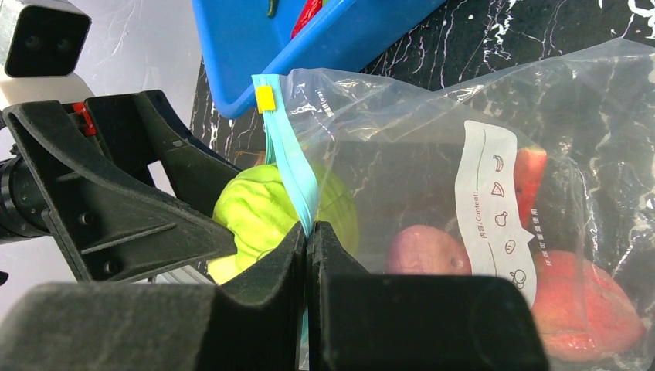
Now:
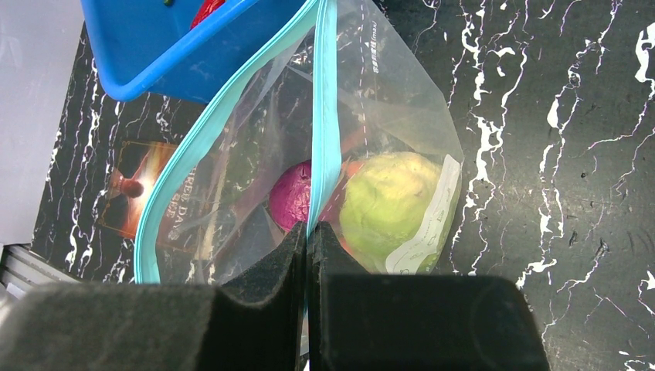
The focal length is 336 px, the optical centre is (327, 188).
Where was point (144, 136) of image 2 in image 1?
[253, 146]
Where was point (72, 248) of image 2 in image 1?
hidden
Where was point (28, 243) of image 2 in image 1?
hidden
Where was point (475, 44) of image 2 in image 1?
[651, 5]
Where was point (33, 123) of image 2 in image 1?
hidden
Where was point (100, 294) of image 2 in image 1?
on the gripper
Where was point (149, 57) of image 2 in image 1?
[254, 71]
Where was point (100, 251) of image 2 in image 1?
hidden
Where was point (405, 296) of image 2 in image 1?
on the gripper
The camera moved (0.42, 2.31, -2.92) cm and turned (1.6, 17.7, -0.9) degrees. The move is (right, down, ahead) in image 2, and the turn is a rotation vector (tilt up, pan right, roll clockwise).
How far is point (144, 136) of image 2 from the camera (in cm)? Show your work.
In image 1: (253, 146)
Lens distortion: small
Without the rotation = (253, 146) rotated by (-1.6, -17.7, 0.9) degrees = (133, 149)
Shift in y = 149 - 136 = 13 px
Pixels from centre = 149 - 188 = -39 px
Depth = (focal length * move down - pixels from centre * move ahead) / shift = (336 * 2.31 - (-39) * (-2.92)) / 13 = (776.16 - 113.88) / 13 = 662.28 / 13 = 50.9 cm
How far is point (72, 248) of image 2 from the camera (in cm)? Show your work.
In image 1: hidden, so can't triangulate
Depth by eye: about 55.4 cm
